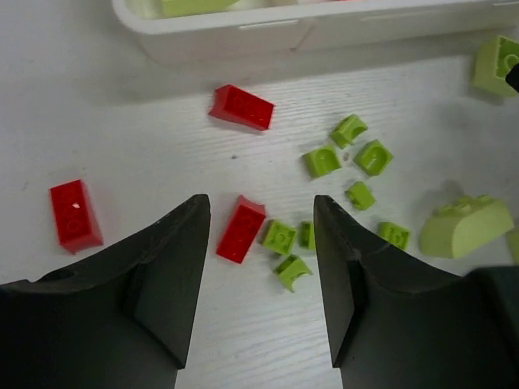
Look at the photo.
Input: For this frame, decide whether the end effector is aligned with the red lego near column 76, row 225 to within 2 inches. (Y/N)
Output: N.
